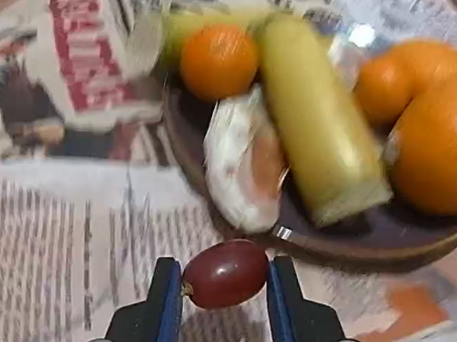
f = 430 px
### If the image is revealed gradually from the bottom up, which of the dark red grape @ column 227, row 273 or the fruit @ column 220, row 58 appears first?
the dark red grape

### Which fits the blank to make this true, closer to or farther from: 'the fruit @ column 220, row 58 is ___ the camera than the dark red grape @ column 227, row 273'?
farther from

